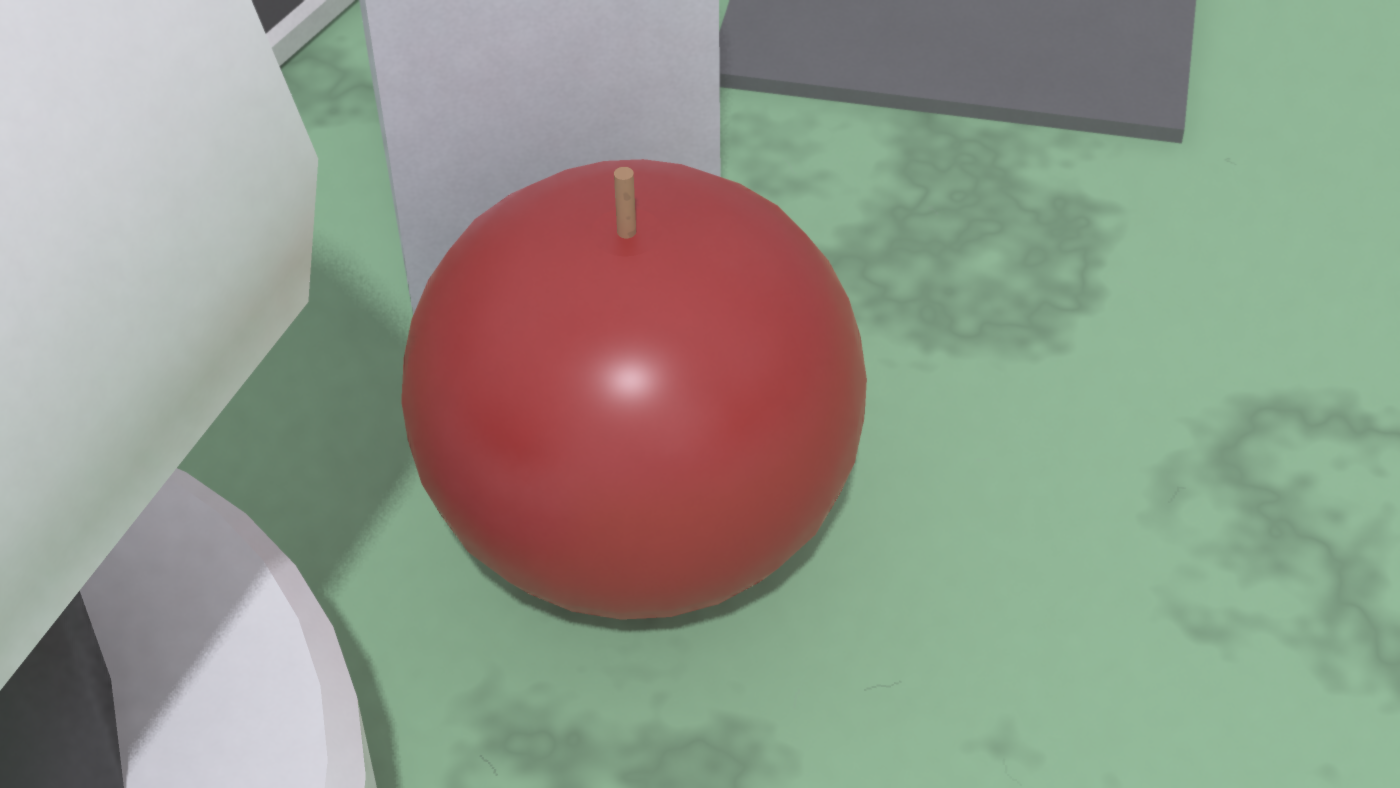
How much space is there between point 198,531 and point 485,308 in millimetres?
47

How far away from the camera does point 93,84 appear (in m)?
0.196

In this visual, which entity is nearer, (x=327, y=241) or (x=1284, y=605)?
(x=1284, y=605)

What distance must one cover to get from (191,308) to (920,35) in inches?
8.80

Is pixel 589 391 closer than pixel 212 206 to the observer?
No

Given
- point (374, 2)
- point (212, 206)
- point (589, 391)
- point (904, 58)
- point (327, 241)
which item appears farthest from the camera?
point (904, 58)

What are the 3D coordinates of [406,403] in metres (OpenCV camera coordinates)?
(-0.040, 0.001, 0.302)

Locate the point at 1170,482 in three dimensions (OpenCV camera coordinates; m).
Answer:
(0.072, 0.013, 0.337)

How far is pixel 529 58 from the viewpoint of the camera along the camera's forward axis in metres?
0.323

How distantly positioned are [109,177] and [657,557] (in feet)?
0.359

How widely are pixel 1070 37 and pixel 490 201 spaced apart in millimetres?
124

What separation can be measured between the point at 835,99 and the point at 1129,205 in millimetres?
57

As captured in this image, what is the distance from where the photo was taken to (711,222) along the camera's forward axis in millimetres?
293

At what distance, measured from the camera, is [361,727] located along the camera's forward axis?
27.4 centimetres

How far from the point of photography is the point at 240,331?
0.226 m

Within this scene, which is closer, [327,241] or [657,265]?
[657,265]

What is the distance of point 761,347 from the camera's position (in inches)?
11.22

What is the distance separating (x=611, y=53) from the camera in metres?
0.326

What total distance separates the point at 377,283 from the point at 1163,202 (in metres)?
0.134

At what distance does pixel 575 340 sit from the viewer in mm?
281

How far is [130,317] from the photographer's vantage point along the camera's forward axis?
20.3 cm

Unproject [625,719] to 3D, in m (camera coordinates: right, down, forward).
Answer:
(-0.010, 0.045, 0.309)

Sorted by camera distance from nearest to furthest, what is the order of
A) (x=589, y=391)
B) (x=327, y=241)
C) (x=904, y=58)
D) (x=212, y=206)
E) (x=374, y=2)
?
(x=212, y=206) < (x=589, y=391) < (x=374, y=2) < (x=327, y=241) < (x=904, y=58)
